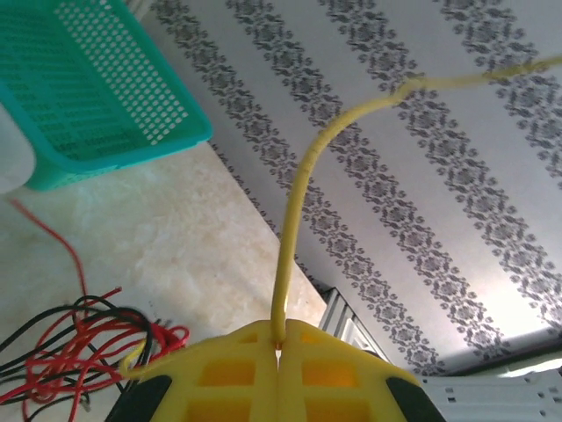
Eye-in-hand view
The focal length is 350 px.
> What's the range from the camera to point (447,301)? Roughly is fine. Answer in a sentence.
The camera is 27 inches from point (447,301).
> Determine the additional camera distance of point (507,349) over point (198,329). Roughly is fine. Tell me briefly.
Roughly 9 inches.
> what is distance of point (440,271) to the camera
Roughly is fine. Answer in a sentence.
Its depth is about 26 inches.
